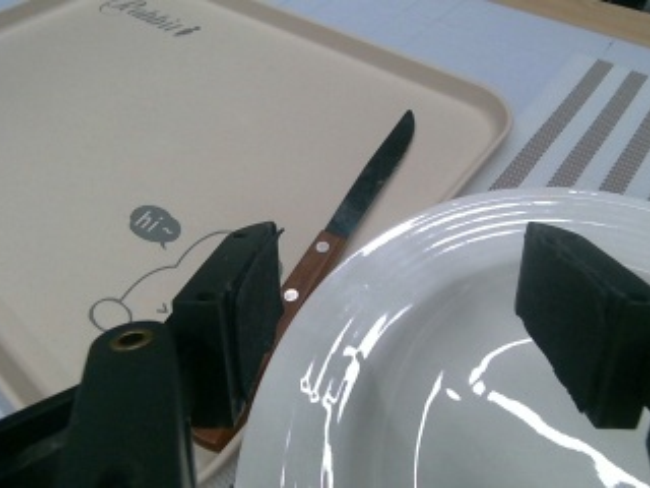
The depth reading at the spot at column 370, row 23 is 34 centimetres.
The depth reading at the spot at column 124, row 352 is 7 centimetres.
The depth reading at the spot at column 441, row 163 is 23 centimetres.
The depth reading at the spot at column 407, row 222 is 17 centimetres.
